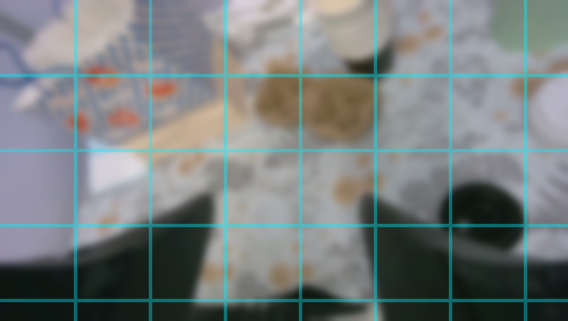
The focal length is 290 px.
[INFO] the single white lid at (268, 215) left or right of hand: left
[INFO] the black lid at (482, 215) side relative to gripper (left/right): right
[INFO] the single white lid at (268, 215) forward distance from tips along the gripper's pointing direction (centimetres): 15.8
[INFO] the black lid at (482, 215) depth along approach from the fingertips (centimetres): 9.2
